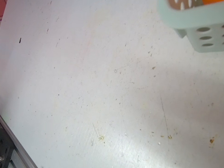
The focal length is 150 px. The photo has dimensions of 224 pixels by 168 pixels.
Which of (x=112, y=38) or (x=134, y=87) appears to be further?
(x=112, y=38)

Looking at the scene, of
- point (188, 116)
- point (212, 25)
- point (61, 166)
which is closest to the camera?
point (212, 25)

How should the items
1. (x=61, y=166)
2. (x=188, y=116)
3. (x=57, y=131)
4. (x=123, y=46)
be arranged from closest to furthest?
(x=188, y=116), (x=123, y=46), (x=61, y=166), (x=57, y=131)

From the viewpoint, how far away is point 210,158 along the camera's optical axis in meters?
0.133

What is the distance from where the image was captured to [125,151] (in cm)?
18.6

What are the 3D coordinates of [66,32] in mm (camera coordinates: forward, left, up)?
(307, 86, 92)

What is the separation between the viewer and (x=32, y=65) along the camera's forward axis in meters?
0.367

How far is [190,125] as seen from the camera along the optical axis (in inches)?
5.84

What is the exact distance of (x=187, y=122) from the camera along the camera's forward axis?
0.150m

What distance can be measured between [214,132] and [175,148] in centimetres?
3.9

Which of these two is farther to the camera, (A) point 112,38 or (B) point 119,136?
(A) point 112,38

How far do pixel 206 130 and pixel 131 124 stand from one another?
8.0cm

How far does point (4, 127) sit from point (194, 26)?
18.24 inches

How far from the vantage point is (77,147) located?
0.773ft

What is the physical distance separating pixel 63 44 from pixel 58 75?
2.23 inches

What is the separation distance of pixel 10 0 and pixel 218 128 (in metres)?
0.659

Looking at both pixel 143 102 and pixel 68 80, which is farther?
pixel 68 80

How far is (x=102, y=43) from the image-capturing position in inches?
9.57

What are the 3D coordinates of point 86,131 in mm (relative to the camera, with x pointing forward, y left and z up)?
(230, 37, -66)

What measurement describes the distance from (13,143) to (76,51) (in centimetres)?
25.5

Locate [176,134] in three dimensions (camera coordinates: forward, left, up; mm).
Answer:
(154, -67, -49)

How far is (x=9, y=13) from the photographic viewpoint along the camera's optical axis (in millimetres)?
520

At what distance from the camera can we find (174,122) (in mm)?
158
